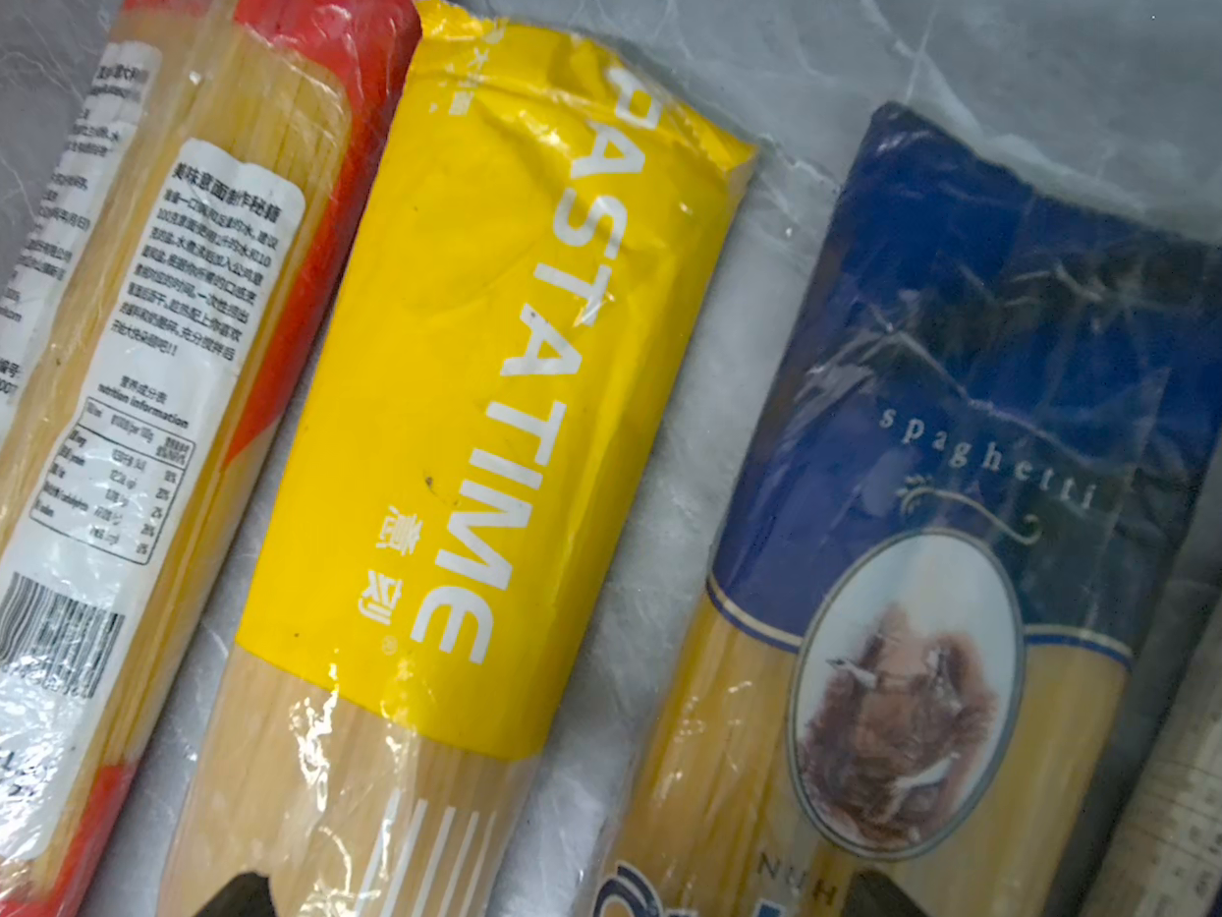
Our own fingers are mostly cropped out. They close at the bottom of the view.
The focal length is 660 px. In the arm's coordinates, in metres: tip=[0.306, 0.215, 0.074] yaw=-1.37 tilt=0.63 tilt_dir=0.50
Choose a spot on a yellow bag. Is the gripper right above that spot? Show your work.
Yellow bag: at (495, 367)
Spot straight below the gripper: (604, 822)
Error right in the image: about -0.020 m
Error up in the image: about 0.088 m
Image right, in the arm's axes = (cos(yaw), sin(yaw)) = (cos(-1.37), sin(-1.37)) = (0.199, -0.980)
Image up, in the arm's axes = (-sin(yaw), cos(yaw)) = (0.980, 0.199)
Move = error right * image right + error up * image up = -0.020 * (0.199, -0.980) + 0.088 * (0.980, 0.199) = (0.082, 0.037) m
New position = tip + move = (0.306, 0.215) + (0.082, 0.037) = (0.388, 0.252) m
Length of the move = sqrt(0.082^2 + 0.037^2) = 0.090 m
Lined up (within 0.02 m)? 0.090 >= 0.02, so no
